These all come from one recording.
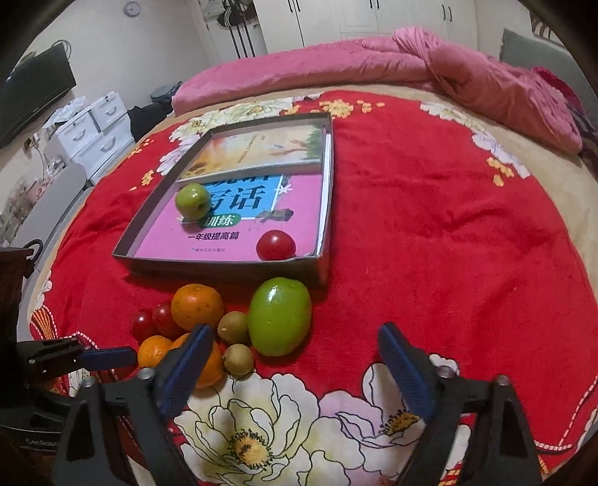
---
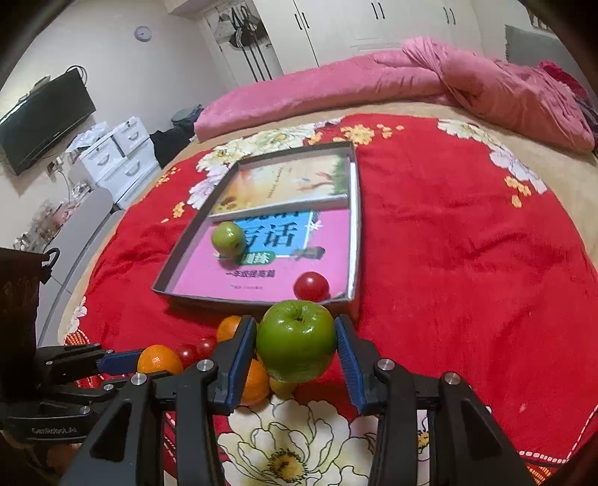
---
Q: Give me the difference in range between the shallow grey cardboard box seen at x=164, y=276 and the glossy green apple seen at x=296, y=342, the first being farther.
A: 5.9in
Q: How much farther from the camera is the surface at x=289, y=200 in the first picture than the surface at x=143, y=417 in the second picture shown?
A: 7.4in
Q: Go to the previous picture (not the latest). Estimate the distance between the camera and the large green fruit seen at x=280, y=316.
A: 5.5in
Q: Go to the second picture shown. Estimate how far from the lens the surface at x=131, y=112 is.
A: 51.8in
